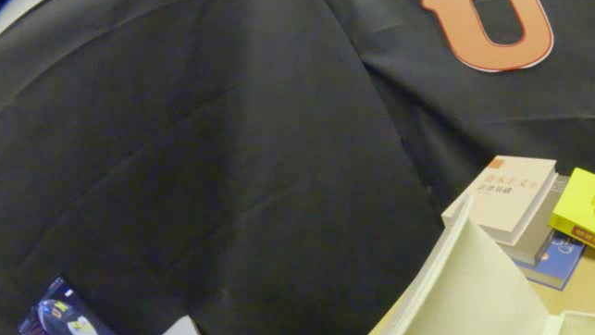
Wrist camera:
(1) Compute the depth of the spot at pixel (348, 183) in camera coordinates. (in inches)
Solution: ~32.5 in
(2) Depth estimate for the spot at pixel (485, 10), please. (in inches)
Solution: ~19.4 in
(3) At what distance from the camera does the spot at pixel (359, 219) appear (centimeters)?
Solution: ~83.4 cm
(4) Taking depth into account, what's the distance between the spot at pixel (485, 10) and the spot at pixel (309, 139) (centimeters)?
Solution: ~58.7 cm
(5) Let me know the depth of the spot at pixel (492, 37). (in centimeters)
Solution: ~51.7 cm
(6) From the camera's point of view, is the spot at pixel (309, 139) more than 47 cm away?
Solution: yes
